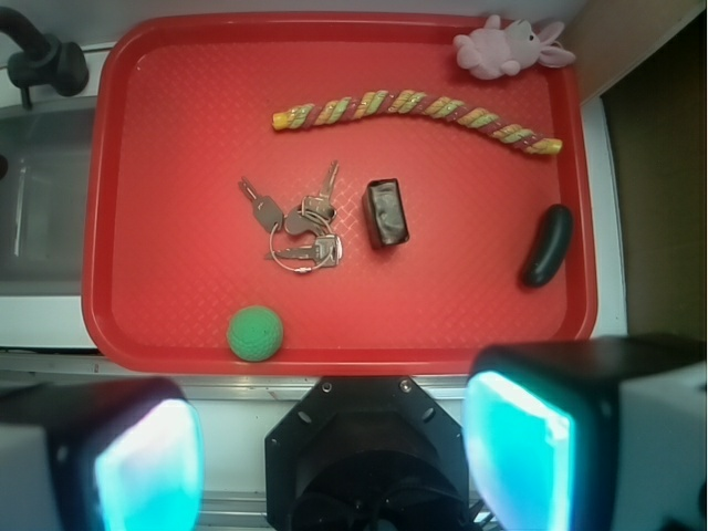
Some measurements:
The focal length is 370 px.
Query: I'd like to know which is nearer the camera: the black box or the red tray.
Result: The black box
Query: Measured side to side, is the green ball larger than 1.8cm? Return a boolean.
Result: True
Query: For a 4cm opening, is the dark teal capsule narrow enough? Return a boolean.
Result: True
